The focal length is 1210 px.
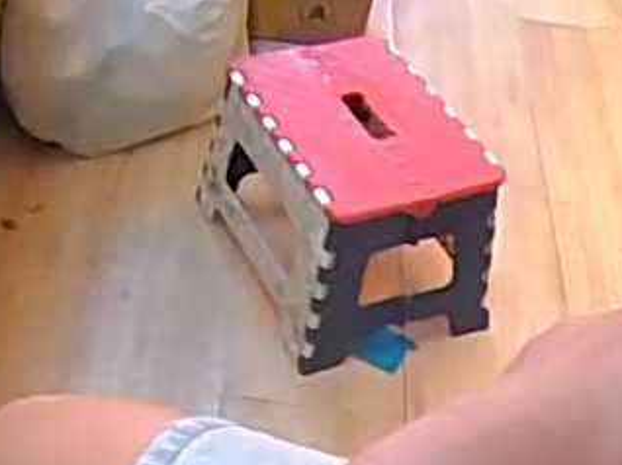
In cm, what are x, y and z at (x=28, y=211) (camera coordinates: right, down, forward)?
(-33.7, -2.4, 143.1)

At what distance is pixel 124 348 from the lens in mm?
1304

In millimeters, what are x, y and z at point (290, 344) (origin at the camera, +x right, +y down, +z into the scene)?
(-22, 116, 1270)

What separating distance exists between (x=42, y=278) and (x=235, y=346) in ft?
0.811

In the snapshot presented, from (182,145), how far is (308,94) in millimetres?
270

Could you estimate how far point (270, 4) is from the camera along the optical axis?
5.666 feet

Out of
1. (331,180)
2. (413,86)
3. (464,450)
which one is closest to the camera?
(464,450)

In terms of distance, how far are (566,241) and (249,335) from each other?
16.79 inches

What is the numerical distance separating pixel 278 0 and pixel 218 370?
0.651 metres

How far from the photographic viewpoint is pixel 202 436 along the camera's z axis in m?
0.510

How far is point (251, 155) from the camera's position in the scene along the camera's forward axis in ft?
4.395

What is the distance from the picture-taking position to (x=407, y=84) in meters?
1.342

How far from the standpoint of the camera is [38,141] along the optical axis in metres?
1.494

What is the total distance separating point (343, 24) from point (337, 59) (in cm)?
44.9

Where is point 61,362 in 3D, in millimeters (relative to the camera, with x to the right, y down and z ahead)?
(-262, 136, 1270)

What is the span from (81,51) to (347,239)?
0.444 meters

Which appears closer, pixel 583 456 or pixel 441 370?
pixel 583 456

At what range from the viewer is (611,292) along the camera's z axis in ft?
4.864

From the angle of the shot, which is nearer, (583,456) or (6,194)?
(583,456)

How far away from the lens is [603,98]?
179.5 cm

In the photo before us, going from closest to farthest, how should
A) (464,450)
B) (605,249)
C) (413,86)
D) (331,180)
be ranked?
1. (464,450)
2. (331,180)
3. (413,86)
4. (605,249)

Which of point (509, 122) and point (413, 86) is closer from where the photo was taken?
point (413, 86)

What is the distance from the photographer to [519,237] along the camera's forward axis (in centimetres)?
144.3
